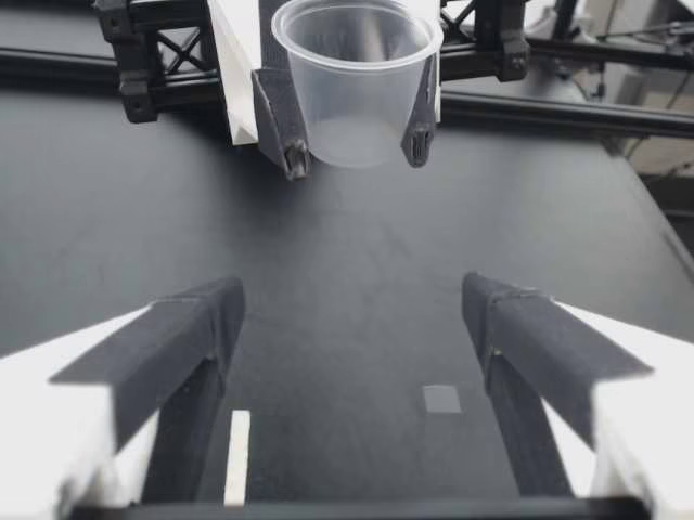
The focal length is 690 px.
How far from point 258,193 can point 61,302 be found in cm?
15.2

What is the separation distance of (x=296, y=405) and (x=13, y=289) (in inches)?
6.81

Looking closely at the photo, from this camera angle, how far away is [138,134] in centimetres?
51.2

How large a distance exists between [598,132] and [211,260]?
0.37 meters

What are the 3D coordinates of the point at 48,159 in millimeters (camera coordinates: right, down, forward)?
(-220, -67, 475)

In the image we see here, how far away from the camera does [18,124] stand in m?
0.50

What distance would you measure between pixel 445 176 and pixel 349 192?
80 millimetres

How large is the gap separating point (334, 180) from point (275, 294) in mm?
126

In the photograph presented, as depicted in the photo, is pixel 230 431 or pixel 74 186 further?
pixel 74 186

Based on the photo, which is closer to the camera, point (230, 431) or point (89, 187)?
point (230, 431)

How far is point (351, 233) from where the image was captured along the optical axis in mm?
458

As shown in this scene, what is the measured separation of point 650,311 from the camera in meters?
0.43

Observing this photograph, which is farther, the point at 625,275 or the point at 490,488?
the point at 625,275

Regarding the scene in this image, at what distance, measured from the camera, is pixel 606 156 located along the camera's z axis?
22.81 inches

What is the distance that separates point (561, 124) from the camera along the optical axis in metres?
0.61

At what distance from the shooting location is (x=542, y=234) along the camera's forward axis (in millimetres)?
483

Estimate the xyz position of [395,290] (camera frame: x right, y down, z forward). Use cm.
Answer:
(1.6, 2.1, 42.1)

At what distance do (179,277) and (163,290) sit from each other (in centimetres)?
1.4

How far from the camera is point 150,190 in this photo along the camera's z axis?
46.5cm

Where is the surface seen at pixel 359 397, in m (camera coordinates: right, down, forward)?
(-0.005, 0.073, 0.356)

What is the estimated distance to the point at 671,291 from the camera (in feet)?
1.48
